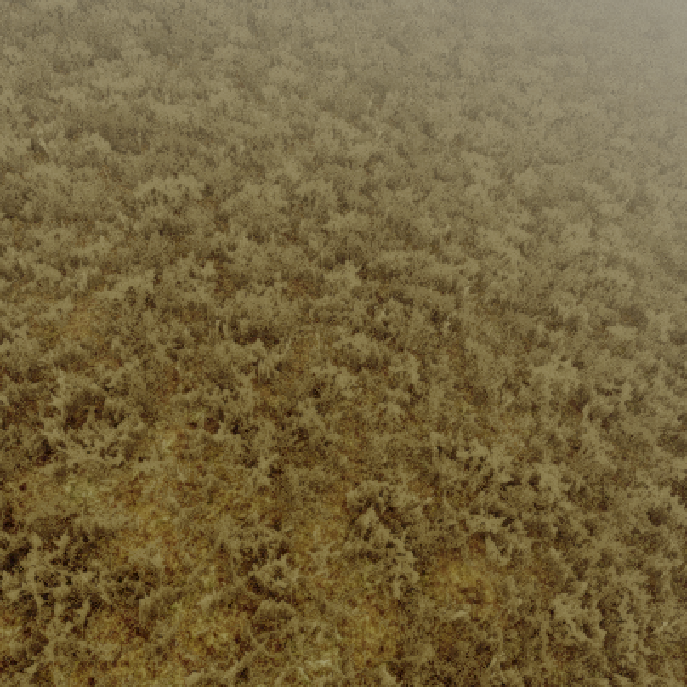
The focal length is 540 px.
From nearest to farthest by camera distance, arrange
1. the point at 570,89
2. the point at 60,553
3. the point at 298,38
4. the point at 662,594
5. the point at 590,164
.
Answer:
the point at 60,553
the point at 662,594
the point at 590,164
the point at 298,38
the point at 570,89

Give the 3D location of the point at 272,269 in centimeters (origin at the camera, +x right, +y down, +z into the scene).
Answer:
(-88, -97, 740)

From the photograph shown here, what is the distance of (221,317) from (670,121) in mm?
13609

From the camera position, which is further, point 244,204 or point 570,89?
point 570,89

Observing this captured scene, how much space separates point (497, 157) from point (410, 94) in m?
2.36

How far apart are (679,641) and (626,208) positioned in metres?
8.69

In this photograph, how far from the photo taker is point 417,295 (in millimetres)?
7381

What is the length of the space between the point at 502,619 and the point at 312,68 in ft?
36.4

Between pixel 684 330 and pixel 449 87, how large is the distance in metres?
7.62

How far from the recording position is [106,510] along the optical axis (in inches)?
211

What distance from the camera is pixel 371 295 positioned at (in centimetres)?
791

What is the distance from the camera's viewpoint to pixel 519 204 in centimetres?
982

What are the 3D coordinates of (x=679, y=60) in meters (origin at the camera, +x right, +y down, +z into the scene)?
(11.49, -9.70, 17.29)

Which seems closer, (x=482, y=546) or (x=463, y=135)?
(x=482, y=546)

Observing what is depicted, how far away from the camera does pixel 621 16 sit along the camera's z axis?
1970cm

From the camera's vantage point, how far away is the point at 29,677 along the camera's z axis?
449cm

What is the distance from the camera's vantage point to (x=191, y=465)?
5990 millimetres

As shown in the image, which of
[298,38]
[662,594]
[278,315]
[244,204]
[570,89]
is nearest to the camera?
[662,594]

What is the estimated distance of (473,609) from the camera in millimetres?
5383

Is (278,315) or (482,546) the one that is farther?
(278,315)

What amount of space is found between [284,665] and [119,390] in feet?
10.8

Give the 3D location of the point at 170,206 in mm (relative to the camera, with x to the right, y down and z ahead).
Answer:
(-2438, -1985, 8376)

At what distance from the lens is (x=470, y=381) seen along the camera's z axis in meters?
7.22
